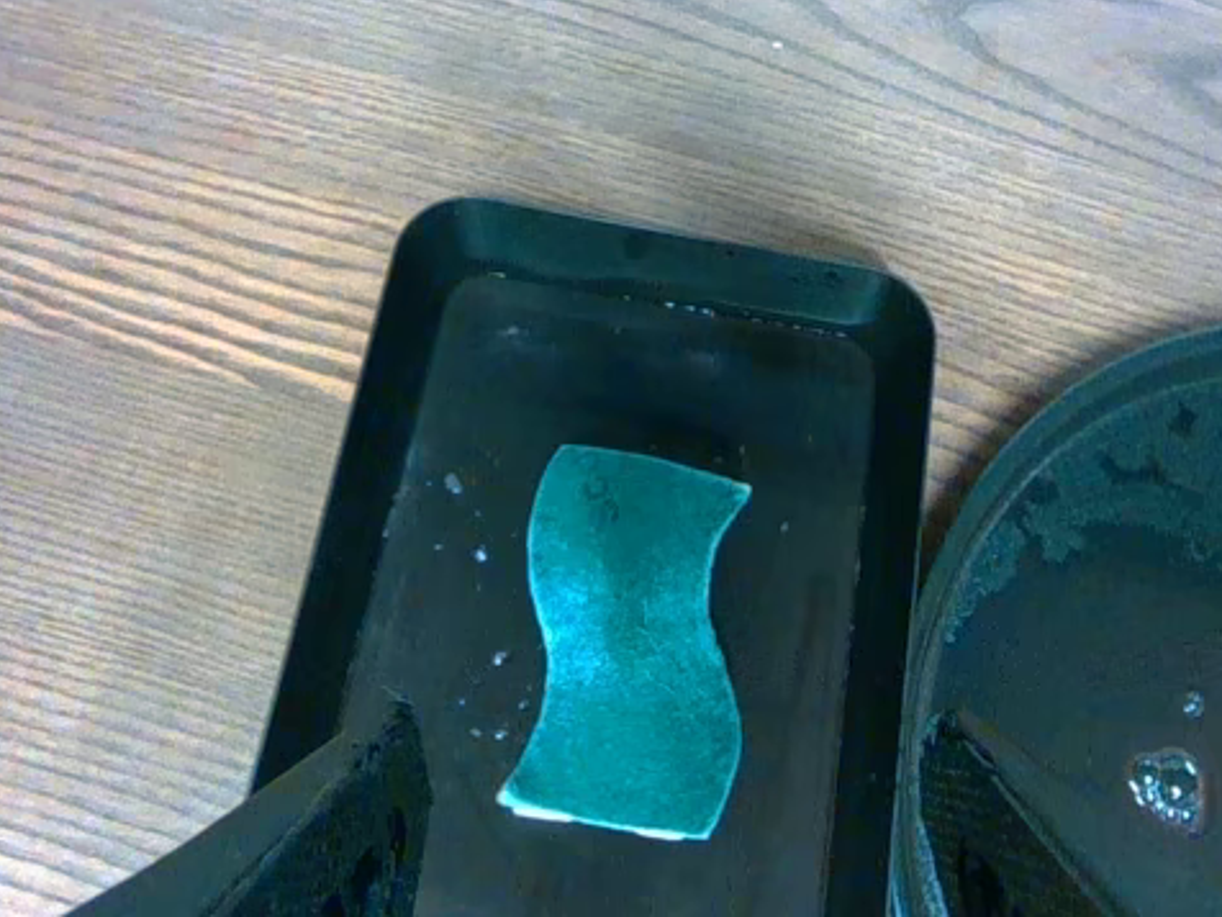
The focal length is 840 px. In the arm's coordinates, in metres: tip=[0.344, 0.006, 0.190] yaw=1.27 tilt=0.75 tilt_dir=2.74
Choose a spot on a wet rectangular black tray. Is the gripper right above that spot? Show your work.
Wet rectangular black tray: pixel (730, 360)
Where the gripper would land: (620, 720)
Gap right in the picture ≈ 0.039 m
Gap up in the picture ≈ 0.131 m
Picture right, in the arm's axes = (cos(yaw), sin(yaw)) = (cos(1.27), sin(1.27)) = (0.296, 0.955)
Picture up, in the arm's axes = (-sin(yaw), cos(yaw)) = (-0.955, 0.296)
Move = gap right × picture right + gap up × picture up = 0.039 × (0.296, 0.955) + 0.131 × (-0.955, 0.296) = (-0.114, 0.076) m
New position = tip + move = (0.344, 0.006) + (-0.114, 0.076) = (0.230, 0.082) m
Length of the move = √((-0.114)² + 0.076²) = 0.137 m
Lined up (within 0.02 m)? 0.137 ≥ 0.02, so no
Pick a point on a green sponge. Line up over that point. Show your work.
Green sponge: pixel (627, 766)
Where the gripper would land: (620, 720)
Gap right in the picture ≈ 0.003 m
Gap up in the picture ≈ -0.013 m
Picture right, in the arm's axes = (cos(yaw), sin(yaw)) = (cos(1.27), sin(1.27)) = (0.296, 0.955)
Picture up, in the arm's axes = (-sin(yaw), cos(yaw)) = (-0.955, 0.296)
Move = gap right × picture right + gap up × picture up = 0.003 × (0.296, 0.955) + (-0.013) × (-0.955, 0.296) = (0.013, -0.001) m
New position = tip + move = (0.344, 0.006) + (0.013, -0.001) = (0.357, 0.005) m
Length of the move = √(0.013² + (-0.001)²) = 0.013 m
Lined up already (within 0.02 m)? 0.013 < 0.02, so yes
